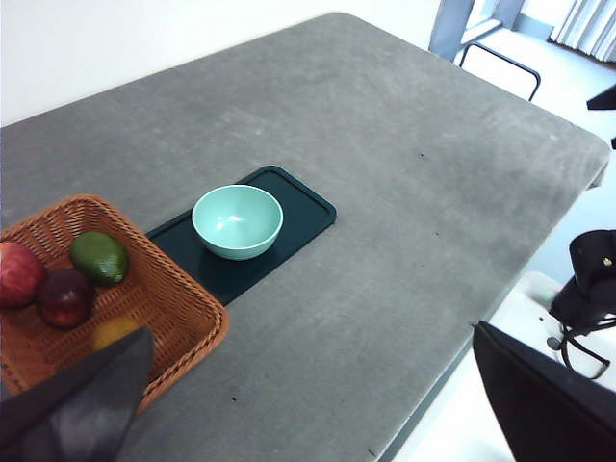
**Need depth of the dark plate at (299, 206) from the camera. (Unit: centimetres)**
Roughly 69.7 cm.

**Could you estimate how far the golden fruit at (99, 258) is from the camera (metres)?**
Roughly 0.517 m.

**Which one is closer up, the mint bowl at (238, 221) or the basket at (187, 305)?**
The basket.

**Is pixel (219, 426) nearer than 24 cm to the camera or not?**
No.

